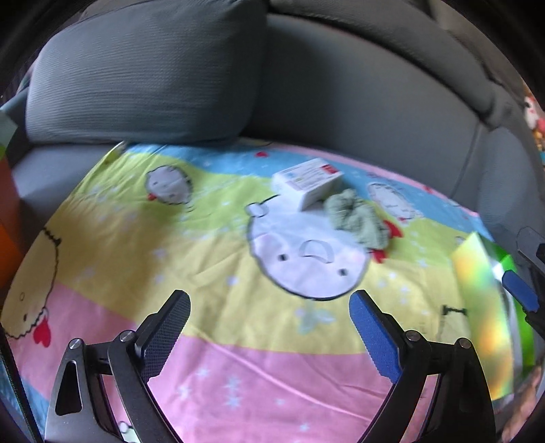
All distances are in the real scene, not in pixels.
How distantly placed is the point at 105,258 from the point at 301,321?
201 mm

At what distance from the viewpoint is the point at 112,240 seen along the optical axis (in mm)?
176

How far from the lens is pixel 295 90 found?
15.45 inches

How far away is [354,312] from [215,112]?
13.03 inches

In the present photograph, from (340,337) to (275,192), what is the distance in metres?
0.199

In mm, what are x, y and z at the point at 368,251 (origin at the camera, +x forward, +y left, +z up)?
(236, -120, -23)

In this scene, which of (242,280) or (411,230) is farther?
(411,230)

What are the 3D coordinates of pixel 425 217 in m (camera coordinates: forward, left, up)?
(0.325, -0.300, 0.031)

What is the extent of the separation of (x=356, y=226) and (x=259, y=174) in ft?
0.537

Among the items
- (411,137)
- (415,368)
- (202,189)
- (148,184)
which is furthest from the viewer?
(411,137)

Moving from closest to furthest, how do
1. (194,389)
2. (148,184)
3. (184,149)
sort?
(194,389) → (148,184) → (184,149)

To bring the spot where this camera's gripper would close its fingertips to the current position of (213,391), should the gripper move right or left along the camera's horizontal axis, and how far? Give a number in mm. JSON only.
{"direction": "left", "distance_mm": 42}

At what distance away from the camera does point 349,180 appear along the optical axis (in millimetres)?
350

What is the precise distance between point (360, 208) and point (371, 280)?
9.8 centimetres

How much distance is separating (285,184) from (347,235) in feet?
0.332

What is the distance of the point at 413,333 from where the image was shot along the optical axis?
0.215 feet

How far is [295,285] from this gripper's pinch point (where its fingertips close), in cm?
7.3

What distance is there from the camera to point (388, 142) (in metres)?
0.444

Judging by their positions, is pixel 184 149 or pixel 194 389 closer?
pixel 194 389

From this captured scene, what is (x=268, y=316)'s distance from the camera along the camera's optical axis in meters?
0.173

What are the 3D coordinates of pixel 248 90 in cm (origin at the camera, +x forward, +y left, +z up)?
(31.4, 3.9, 25.8)

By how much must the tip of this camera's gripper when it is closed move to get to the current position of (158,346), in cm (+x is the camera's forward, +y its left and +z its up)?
(-6.1, 4.6, -1.2)

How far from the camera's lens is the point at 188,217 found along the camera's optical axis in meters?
0.238

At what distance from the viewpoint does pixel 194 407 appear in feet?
0.357

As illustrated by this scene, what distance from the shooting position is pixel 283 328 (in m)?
0.168

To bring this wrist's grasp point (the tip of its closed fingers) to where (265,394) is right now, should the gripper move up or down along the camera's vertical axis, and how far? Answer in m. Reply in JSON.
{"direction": "down", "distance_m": 0.088}

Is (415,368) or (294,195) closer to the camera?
(415,368)
